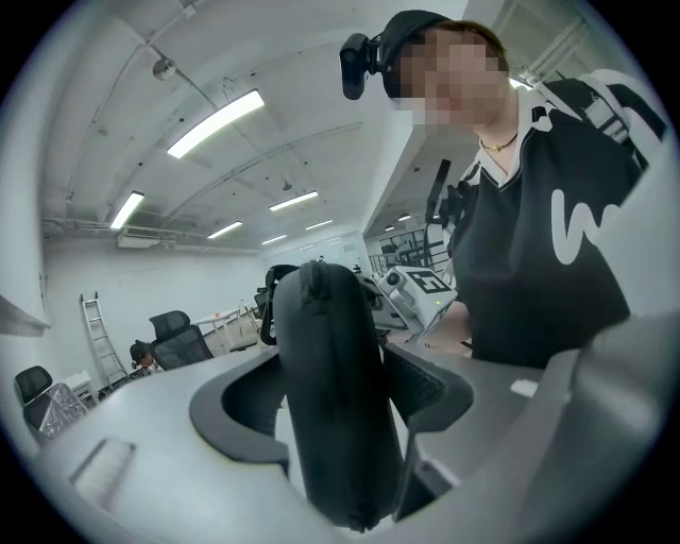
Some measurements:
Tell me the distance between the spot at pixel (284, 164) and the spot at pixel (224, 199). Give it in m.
1.71 meters
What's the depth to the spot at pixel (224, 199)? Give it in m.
3.21 meters
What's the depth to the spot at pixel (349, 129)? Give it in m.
2.32 meters
